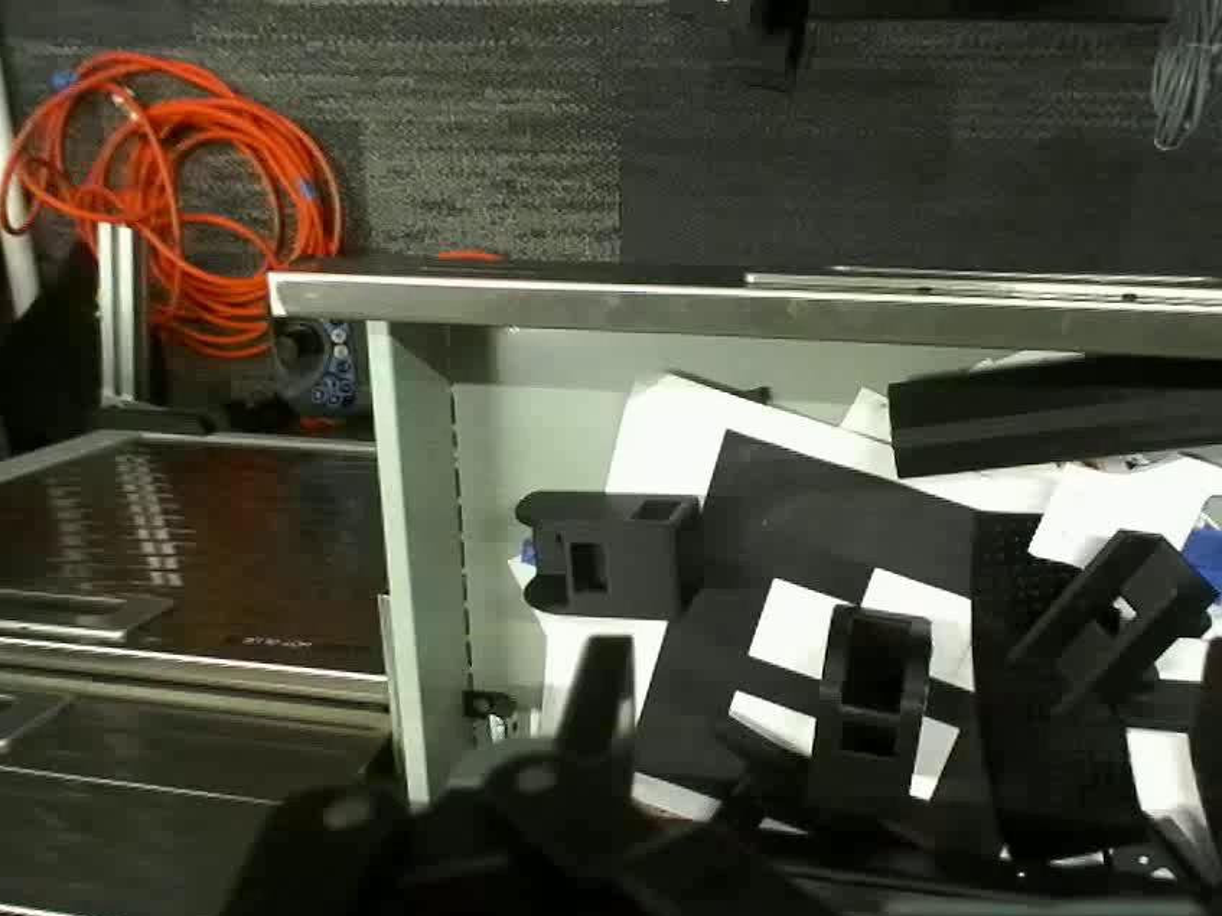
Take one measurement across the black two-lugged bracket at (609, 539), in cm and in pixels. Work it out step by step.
Real size ≈ 5.3 cm
Opposite edges: (606, 615), (611, 494)
Size in the image = sqrt((611 - 606)^2 + (615 - 494)^2) = 121 px
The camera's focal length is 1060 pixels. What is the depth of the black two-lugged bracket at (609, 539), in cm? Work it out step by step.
Depth = focal length * real size / size in the image = 1060 * 5.3 / 121 = 46.4 cm
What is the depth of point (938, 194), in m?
1.088
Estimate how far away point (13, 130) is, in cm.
126.3
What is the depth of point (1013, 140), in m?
1.057
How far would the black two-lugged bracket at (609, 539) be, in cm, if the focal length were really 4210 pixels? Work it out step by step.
Depth = focal length * real size / size in the image = 4210 * 5.3 / 121 = 184.4 cm
